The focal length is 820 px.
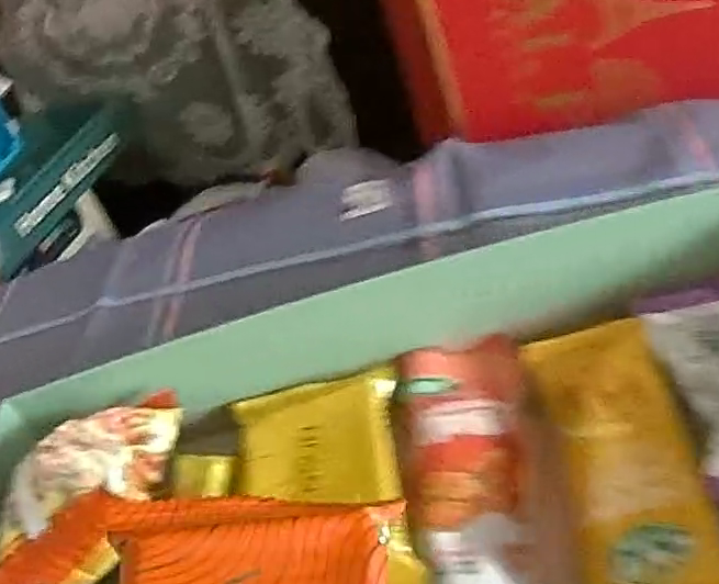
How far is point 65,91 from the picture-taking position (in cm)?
107.6

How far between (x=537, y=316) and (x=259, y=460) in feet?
0.427

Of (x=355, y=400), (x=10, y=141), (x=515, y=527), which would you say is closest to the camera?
(x=515, y=527)

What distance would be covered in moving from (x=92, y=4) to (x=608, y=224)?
880mm

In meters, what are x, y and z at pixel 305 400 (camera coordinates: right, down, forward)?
(-0.022, 0.045, 0.336)

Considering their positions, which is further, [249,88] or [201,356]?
[249,88]

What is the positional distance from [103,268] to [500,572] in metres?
0.373

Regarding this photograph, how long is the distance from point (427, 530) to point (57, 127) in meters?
0.893

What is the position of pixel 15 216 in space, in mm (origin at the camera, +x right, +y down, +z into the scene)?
(-368, -93, 834)

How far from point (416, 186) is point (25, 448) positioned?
0.871ft

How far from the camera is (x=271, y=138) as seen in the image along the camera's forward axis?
1.008 m

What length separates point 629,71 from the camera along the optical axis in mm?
550

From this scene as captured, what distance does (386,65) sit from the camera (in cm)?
86.3

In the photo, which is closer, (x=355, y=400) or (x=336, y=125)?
(x=355, y=400)

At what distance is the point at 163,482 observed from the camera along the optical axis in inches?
12.52

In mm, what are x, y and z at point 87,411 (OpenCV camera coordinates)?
(-122, 51, 349)

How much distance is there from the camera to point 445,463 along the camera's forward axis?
0.967ft

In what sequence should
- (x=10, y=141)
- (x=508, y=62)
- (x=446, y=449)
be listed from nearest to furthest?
(x=446, y=449), (x=508, y=62), (x=10, y=141)

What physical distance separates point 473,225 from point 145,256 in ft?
0.723

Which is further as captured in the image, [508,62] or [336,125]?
[336,125]

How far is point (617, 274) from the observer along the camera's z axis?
1.080 ft

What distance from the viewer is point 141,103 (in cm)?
104.3

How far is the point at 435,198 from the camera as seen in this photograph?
18.37 inches
